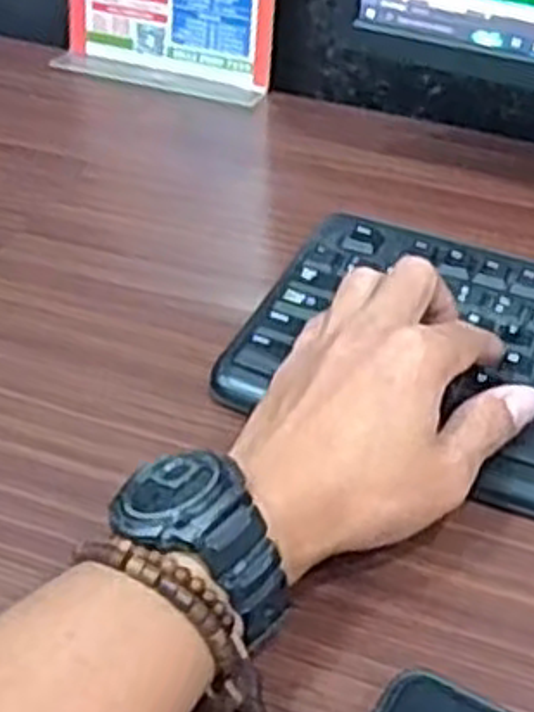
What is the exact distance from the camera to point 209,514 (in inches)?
13.76

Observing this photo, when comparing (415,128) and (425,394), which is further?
(415,128)

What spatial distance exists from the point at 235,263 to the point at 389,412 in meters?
0.210

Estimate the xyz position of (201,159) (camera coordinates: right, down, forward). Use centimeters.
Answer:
(-4.1, -12.3, 67.0)

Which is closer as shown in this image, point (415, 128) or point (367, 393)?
point (367, 393)

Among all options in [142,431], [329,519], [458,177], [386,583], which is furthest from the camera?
[458,177]

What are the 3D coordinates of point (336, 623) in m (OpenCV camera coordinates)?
(0.025, 0.096, 0.404)

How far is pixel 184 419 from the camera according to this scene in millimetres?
491

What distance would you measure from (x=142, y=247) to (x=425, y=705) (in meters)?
0.313

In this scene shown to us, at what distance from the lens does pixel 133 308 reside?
21.51 inches

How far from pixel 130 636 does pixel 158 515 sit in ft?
0.136

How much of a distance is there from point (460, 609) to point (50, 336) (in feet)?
0.764

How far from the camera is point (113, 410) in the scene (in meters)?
0.491

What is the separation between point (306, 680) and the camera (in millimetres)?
387

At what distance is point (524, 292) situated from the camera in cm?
52.0

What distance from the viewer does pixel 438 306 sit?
1.508ft

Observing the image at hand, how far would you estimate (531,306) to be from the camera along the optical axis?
51.3 cm

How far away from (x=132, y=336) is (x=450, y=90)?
0.314 metres

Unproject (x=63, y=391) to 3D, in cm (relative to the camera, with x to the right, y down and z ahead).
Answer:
(-9.1, 1.5, 49.5)

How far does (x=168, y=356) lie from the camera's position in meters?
0.520

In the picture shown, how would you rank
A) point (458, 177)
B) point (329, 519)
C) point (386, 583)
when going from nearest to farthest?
point (329, 519), point (386, 583), point (458, 177)

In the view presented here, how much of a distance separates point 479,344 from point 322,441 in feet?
0.304

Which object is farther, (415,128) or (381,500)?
(415,128)
